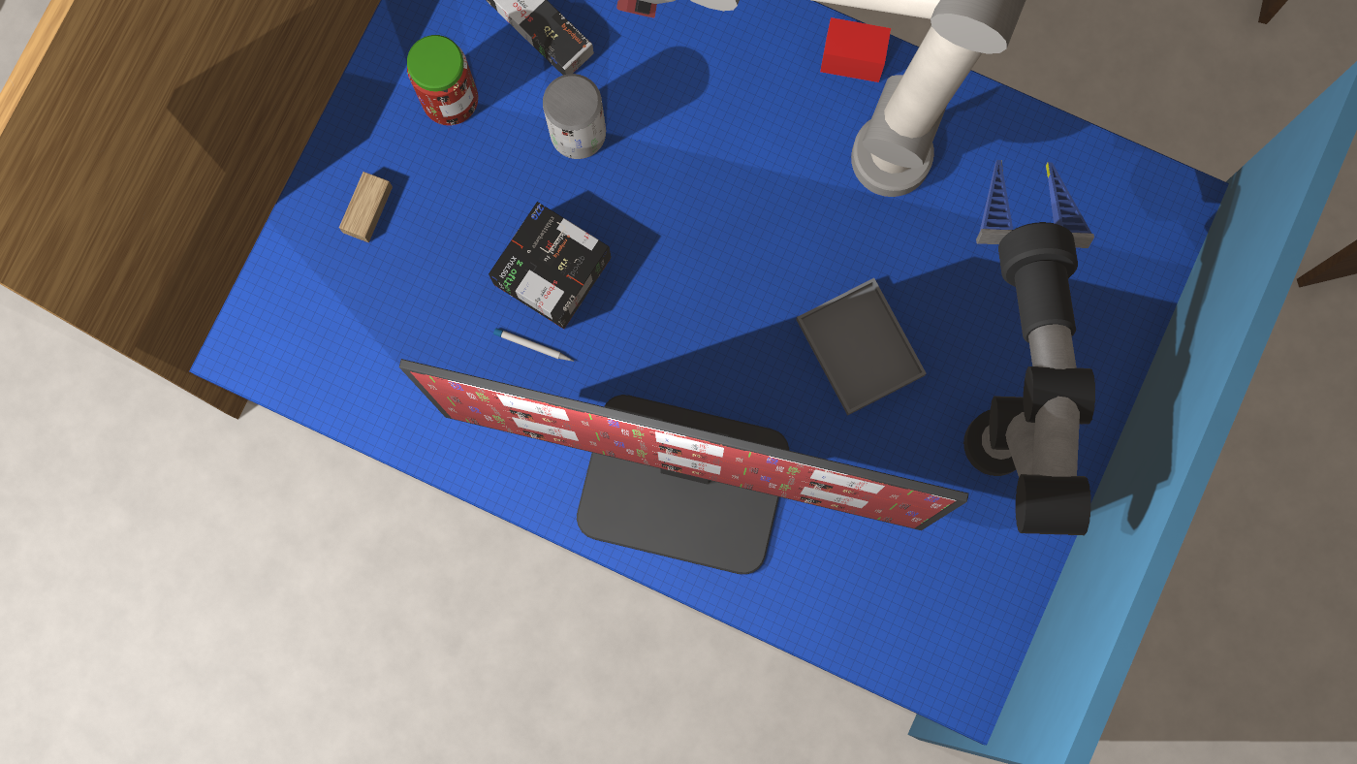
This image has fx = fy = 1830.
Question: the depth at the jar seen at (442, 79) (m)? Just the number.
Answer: 2.03

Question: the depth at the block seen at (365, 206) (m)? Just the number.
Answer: 2.12

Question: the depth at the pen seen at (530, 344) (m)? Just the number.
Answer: 2.11

